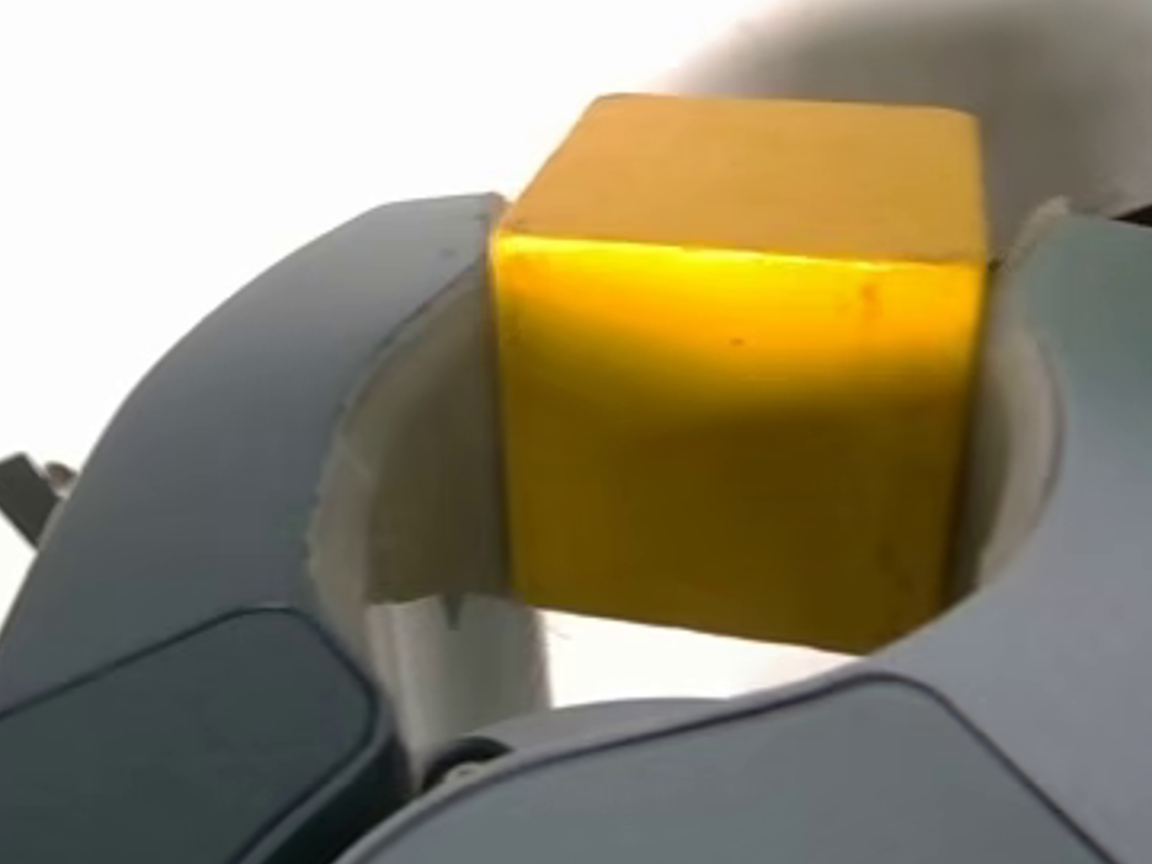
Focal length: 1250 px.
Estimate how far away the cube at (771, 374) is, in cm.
10.2
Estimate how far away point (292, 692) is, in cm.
7.0
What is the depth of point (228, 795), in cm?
6.5
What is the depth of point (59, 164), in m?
0.248
